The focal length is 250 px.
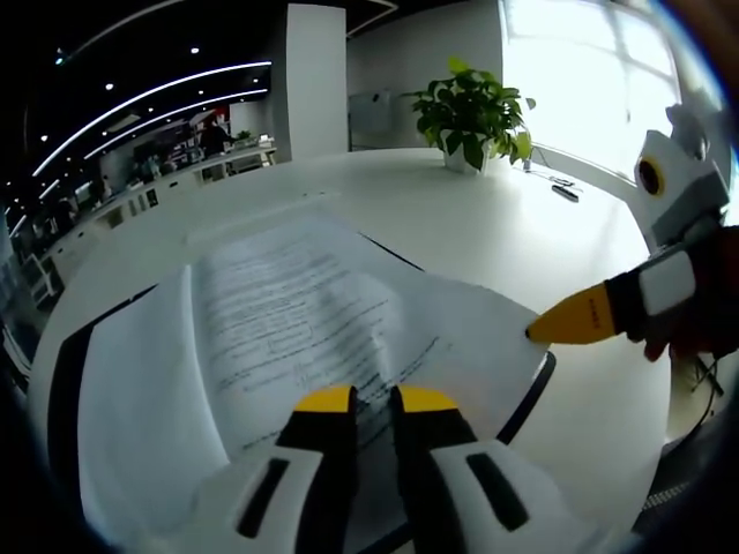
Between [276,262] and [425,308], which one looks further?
[276,262]

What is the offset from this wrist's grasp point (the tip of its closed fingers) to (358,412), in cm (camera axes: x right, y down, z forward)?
(-1.1, 1.0, -0.7)

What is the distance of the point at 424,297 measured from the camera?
18.0 centimetres

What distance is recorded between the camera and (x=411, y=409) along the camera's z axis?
0.08 meters

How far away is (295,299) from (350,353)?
6.8 cm

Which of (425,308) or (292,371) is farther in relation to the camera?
(425,308)

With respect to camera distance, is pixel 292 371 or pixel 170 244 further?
pixel 170 244

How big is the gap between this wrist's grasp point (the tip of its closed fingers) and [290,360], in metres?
0.06

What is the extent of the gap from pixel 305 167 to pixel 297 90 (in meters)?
2.15

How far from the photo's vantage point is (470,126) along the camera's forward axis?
0.52 m

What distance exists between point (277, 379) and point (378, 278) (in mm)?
115

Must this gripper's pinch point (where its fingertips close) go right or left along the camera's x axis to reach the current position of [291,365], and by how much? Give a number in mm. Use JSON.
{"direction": "left", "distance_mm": 51}

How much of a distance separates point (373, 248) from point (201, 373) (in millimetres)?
195

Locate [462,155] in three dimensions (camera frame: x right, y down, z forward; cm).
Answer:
(24.9, -33.8, 58.3)

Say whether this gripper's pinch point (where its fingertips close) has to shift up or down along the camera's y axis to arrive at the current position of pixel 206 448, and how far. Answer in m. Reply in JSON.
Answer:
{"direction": "down", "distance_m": 0.033}

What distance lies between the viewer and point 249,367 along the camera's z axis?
0.13 meters

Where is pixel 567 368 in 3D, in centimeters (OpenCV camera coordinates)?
(14.1, 6.7, 12.5)

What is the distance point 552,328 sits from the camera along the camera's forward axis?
90 mm

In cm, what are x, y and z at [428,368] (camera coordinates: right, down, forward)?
(3.2, 5.2, 12.9)

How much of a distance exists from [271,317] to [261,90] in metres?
7.32

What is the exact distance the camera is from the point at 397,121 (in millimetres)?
2605

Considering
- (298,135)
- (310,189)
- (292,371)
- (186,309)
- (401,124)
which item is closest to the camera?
(292,371)

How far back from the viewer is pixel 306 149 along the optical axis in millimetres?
2437

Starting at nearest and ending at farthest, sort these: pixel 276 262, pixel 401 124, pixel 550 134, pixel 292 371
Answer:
1. pixel 292 371
2. pixel 276 262
3. pixel 550 134
4. pixel 401 124

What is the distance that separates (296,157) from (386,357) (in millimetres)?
2802

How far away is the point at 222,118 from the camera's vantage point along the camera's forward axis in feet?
14.22

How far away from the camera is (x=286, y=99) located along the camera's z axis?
1.98 meters
